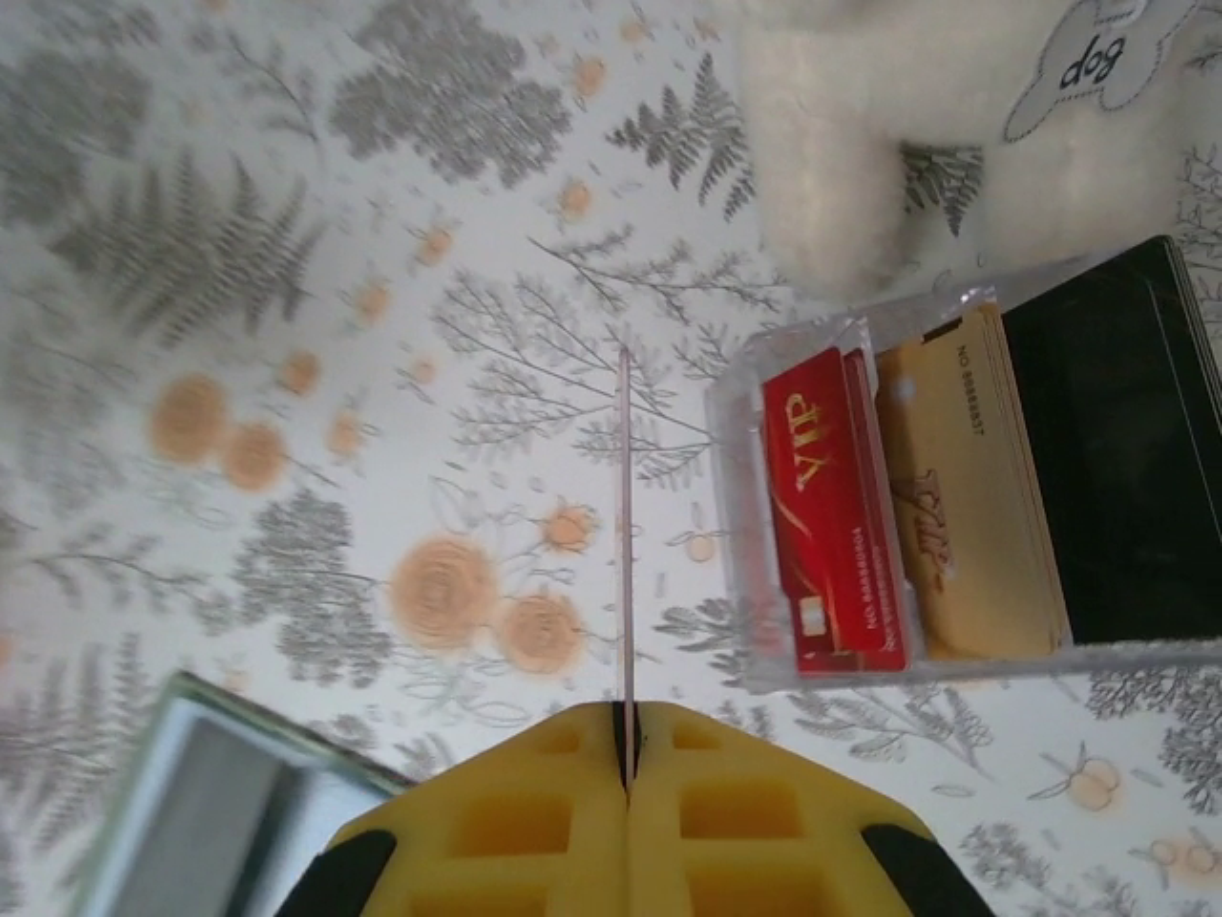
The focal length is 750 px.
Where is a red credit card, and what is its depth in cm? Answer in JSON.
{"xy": [821, 516], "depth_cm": 21.3}
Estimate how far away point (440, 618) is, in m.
0.275
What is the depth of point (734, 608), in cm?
25.1
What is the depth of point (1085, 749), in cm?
21.8
